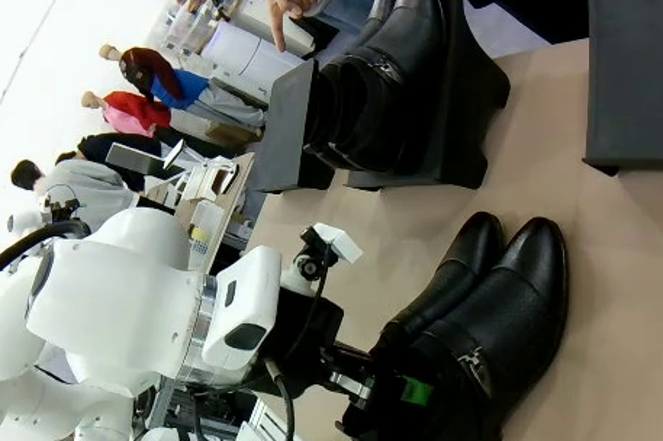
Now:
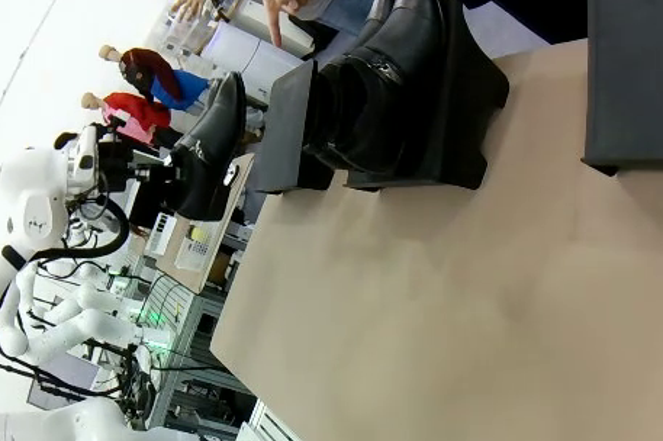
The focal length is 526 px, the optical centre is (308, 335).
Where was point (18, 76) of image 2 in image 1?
[18, 75]
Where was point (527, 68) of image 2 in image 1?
[528, 68]
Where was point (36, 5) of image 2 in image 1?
[37, 4]
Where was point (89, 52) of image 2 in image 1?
[89, 52]
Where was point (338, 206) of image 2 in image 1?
[339, 206]
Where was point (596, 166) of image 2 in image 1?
[598, 166]
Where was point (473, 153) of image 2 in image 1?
[474, 152]
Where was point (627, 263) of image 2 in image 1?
[628, 263]
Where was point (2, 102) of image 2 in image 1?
[2, 101]
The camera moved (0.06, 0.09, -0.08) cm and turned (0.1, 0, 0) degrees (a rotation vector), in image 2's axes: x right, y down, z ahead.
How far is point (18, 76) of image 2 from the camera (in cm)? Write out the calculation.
In image 1: (18, 75)
Lens distortion: too large to triangulate
Estimated depth ≈ 294.9 cm
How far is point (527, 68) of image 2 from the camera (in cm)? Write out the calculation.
In image 1: (528, 68)
Lens distortion: too large to triangulate
Estimated depth ≈ 55.6 cm
